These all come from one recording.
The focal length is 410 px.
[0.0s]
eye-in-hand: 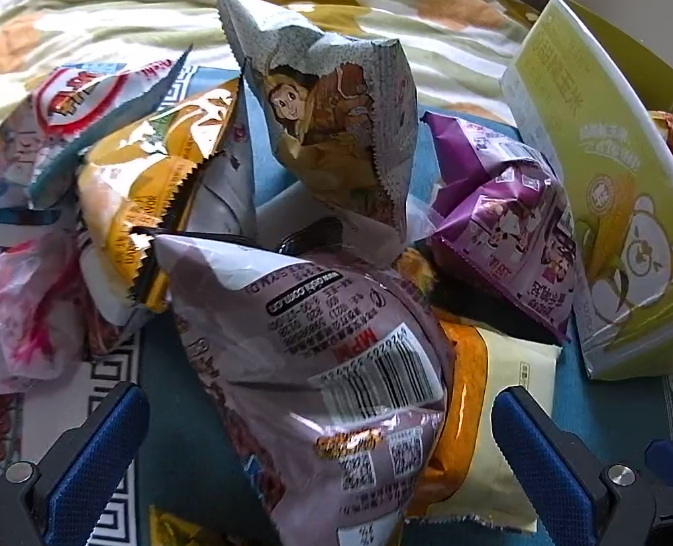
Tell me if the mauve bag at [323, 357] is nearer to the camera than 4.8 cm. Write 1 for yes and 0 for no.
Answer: 0
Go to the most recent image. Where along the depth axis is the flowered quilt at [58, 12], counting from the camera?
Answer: 55.4 cm
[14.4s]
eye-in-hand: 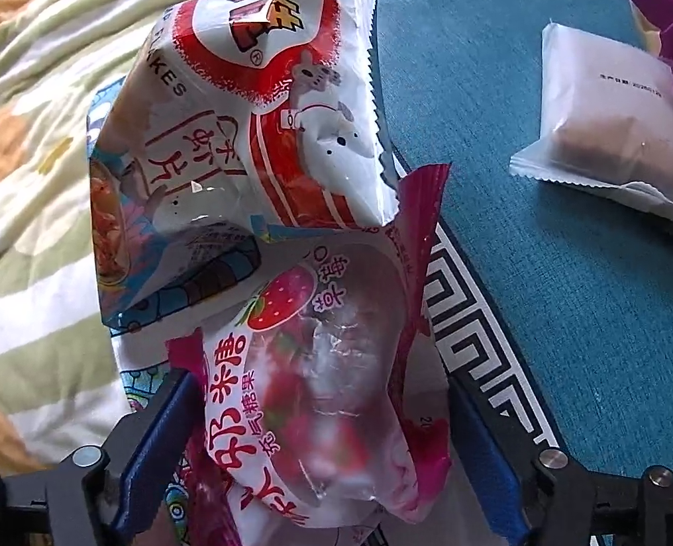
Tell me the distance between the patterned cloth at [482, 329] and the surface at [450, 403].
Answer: 4.0 cm
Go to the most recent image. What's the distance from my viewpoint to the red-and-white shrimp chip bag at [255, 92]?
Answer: 7.9 cm
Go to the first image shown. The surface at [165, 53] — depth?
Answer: 55.4 cm
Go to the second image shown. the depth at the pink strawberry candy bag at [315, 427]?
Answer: 8.1 cm
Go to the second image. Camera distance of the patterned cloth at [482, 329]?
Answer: 13.2 cm
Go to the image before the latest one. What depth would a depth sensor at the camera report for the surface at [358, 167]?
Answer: 16.4 cm
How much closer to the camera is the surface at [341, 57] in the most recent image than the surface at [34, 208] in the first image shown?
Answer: 6.1 cm
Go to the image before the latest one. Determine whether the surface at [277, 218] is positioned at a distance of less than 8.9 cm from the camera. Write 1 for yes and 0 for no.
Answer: 0
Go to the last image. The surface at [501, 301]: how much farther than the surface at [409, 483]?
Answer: 5.2 cm
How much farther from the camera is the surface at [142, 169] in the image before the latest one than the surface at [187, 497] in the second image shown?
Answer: 3.2 cm
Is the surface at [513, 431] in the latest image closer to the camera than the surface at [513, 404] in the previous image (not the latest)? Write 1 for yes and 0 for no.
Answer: 1
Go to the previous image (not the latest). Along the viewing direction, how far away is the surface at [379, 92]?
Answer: 13.6 cm
